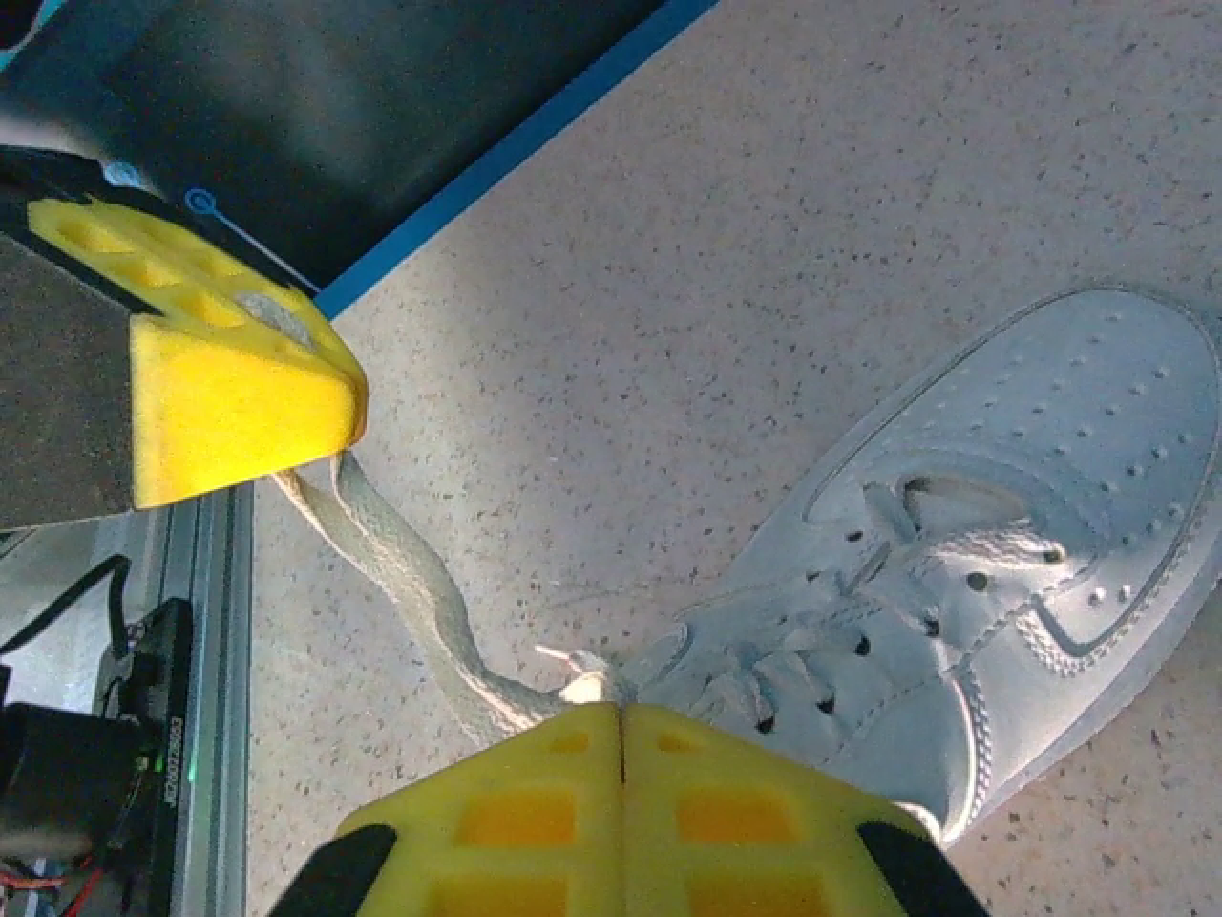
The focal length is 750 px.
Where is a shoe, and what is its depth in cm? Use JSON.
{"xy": [990, 564], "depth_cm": 14.3}
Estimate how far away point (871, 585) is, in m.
0.147
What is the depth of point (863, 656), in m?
0.141
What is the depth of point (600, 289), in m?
0.360
